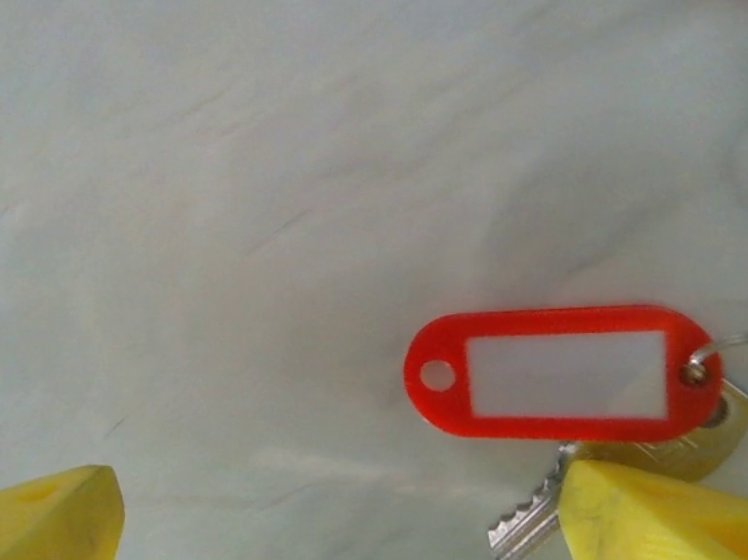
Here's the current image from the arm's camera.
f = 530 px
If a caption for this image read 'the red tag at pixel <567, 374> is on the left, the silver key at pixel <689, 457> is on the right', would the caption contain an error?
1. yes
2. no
2
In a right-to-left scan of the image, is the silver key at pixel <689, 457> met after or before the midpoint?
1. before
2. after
1
